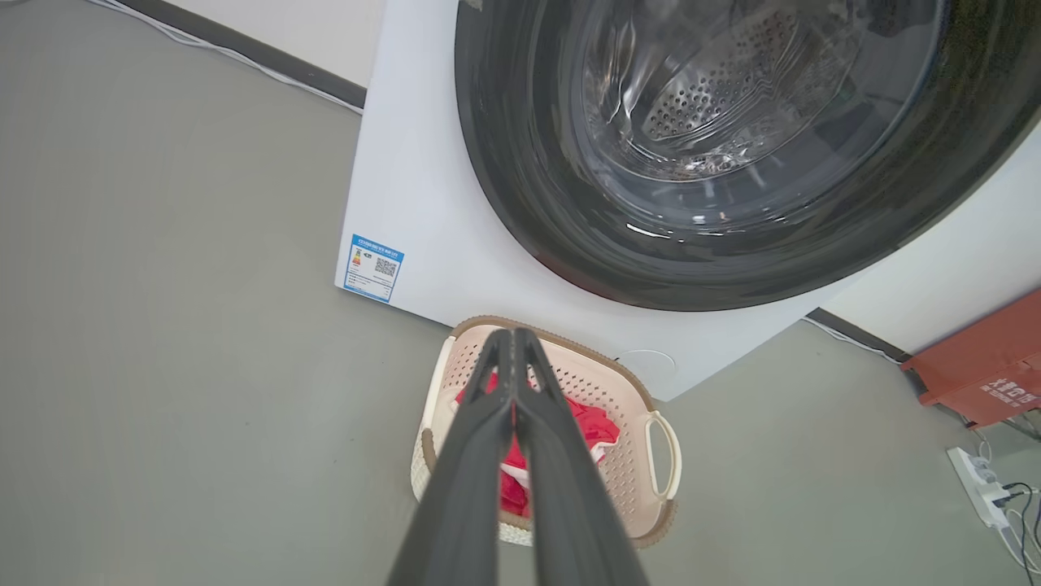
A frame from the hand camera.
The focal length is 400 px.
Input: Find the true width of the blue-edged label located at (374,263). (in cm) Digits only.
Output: 6.8
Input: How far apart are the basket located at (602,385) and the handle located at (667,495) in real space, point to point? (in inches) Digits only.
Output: 6.4
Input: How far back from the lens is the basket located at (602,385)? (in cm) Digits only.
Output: 56.8
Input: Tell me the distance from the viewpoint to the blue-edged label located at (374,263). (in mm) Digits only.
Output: 549
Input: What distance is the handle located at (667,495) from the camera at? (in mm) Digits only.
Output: 447
